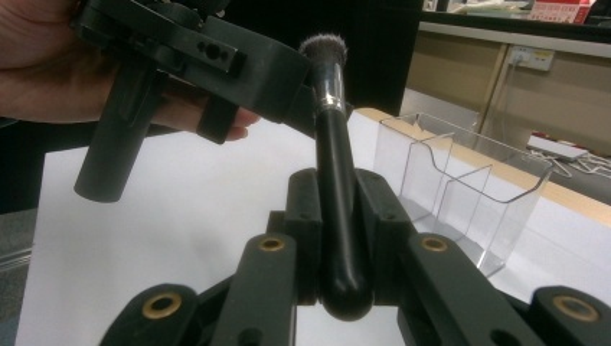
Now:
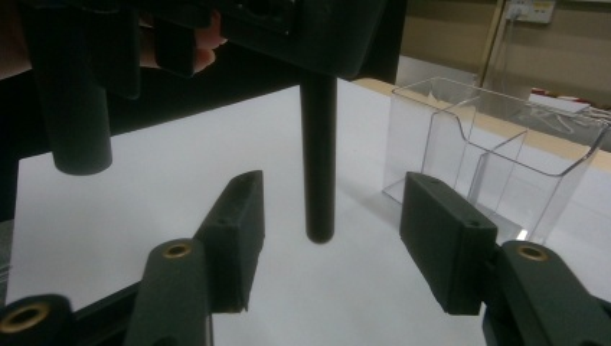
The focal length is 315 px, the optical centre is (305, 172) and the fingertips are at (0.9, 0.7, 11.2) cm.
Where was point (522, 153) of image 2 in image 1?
[488, 183]
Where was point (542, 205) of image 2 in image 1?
[495, 227]
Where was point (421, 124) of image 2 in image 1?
[402, 152]
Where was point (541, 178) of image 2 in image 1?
[492, 203]
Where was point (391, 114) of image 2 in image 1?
[378, 141]
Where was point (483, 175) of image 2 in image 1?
[450, 199]
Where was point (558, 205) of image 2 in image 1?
[510, 229]
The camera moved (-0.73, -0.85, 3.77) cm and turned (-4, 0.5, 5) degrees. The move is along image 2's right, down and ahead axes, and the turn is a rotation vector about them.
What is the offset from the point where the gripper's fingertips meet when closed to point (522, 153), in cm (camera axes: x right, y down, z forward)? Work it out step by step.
In image 1: (488, 183)
Lens distortion: small
Corrected for the turn = (488, 183) rotated by (4, -0.5, -5) degrees = (484, 145)
Shift in x = 484 − 522 = -38 px
Pixels from centre = 484 − 305 = 179 px
Depth = (focal length × move right − pixels from centre × move ahead) ÷ shift = (315 × (-0.73) − 179 × 3.77) ÷ (-38) = (-229.95 − 674.83) ÷ (-38) = -904.78 ÷ (-38) = 23.8 cm
Right of the camera ≈ 16.6 cm
Down from the camera ≈ -1.5 cm
Offset = (right, down, depth) − fingertips = (16.6, -1.5, 23.8) − (0.9, 0.7, 11.2) = (15.7, -2.2, 12.6) cm
If I closed now, would that point be between the fingertips? no
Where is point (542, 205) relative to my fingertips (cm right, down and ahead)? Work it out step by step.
In image 1: (495, 227)
Lens distortion: small
Corrected for the turn = (495, 227) rotated by (4, -0.5, -5) degrees = (493, 188)
Shift in x = 493 − 542 = -49 px
Pixels from centre = 493 − 305 = 188 px
Depth = (focal length × move right − pixels from centre × move ahead) ÷ shift = (315 × (-0.73) − 188 × 3.77) ÷ (-49) = (-229.95 − 708.76) ÷ (-49) = -938.71 ÷ (-49) = 19.2 cm
Right of the camera ≈ 14.7 cm
Down from the camera ≈ 2.0 cm
Offset = (right, down, depth) − fingertips = (14.7, 2.0, 19.2) − (0.9, 0.7, 11.2) = (13.8, 1.3, 8.0) cm
If I closed now, would that point be between the fingertips? no
